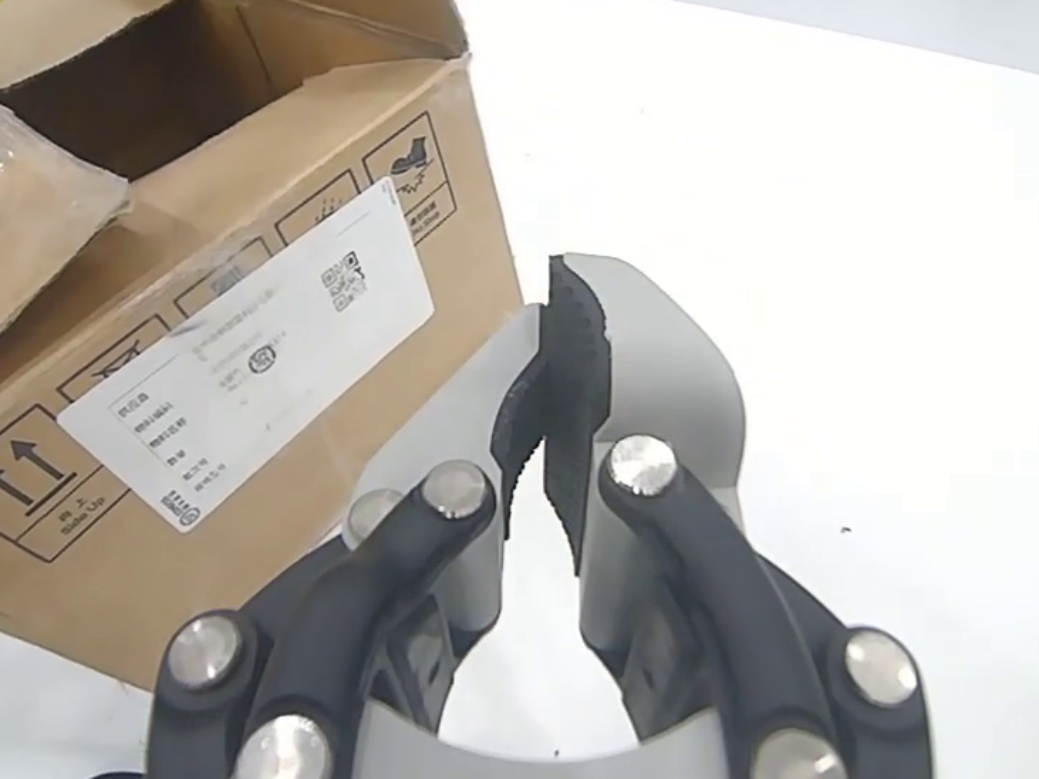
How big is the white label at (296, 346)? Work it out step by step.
True span ~ 12.6 cm
Opposite edges: (118, 476), (417, 258)
Apparent span = sqrt((417 - 118)**2 + (476 - 258)**2) = 370 px
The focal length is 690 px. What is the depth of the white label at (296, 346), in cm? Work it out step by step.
Depth = focal length * true span / apparent span = 690 * 12.6 / 370 = 23.5 cm
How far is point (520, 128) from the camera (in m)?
0.497
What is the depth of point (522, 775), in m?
0.060
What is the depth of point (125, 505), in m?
0.219
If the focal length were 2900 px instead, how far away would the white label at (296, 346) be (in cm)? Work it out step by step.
Depth = focal length * true span / apparent span = 2900 * 12.6 / 370 = 98.8 cm
